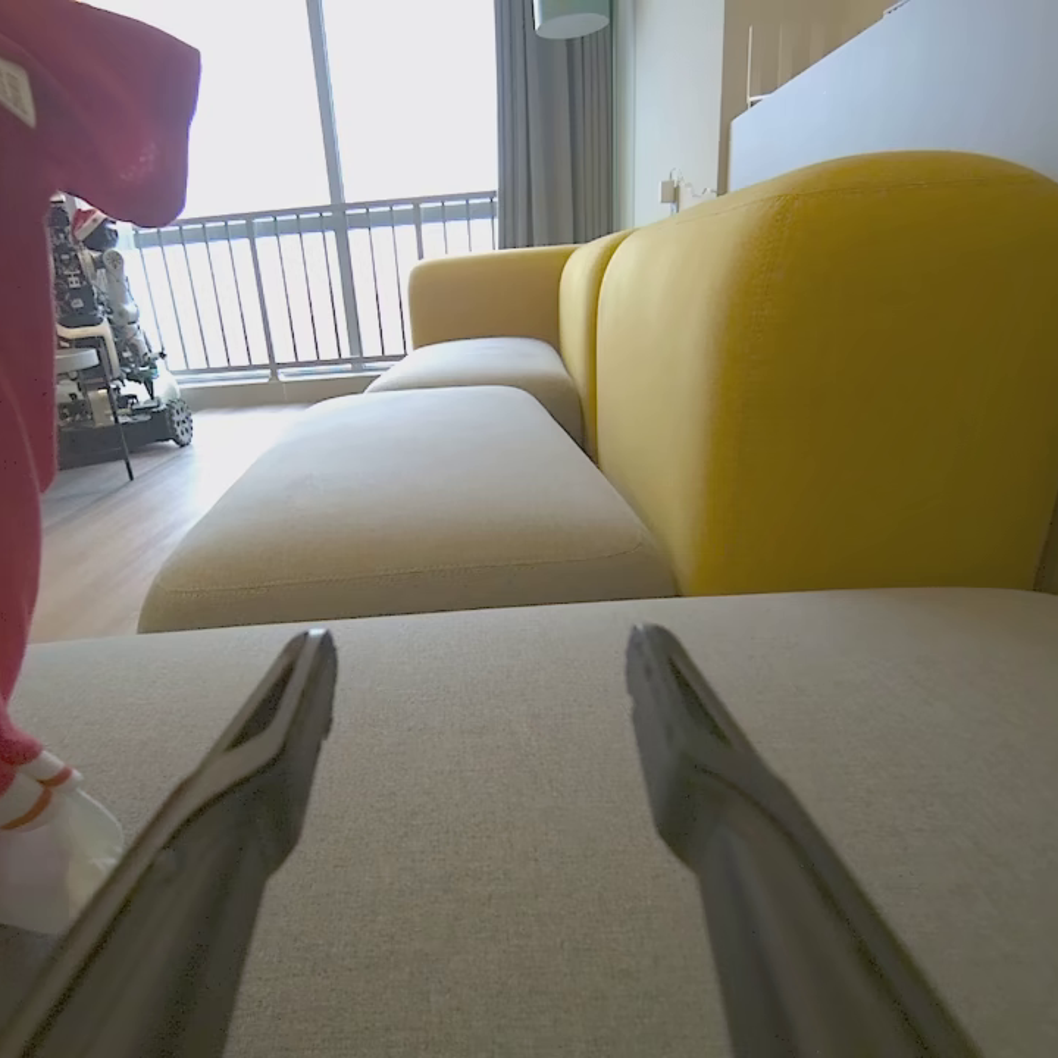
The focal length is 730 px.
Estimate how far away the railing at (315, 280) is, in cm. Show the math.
Actual size ≈ 74.3 cm
Endpoints: (309, 208), (323, 370)
Size in the image = √((323 − 309)² + (370 − 208)²) = 163 px
Depth = focal length × actual size ÷ size in the image = 730 × 74.3 ÷ 163 = 332.8 cm
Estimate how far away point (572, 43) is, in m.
2.926
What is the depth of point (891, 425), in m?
0.570
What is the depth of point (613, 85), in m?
2.925
